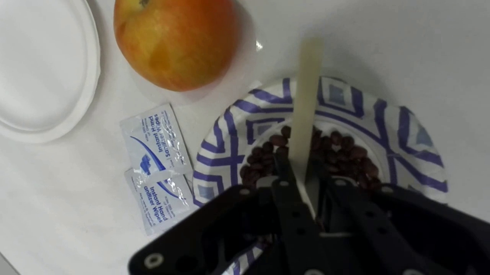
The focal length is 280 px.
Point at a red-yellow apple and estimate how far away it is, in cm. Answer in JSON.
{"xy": [176, 42], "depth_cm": 14.7}
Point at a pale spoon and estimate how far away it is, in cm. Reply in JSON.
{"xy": [308, 88], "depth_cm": 14.8}
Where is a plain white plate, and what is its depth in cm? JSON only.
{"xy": [42, 65], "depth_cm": 23.7}
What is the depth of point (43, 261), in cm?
28.0
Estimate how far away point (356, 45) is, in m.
0.182
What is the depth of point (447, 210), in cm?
10.6
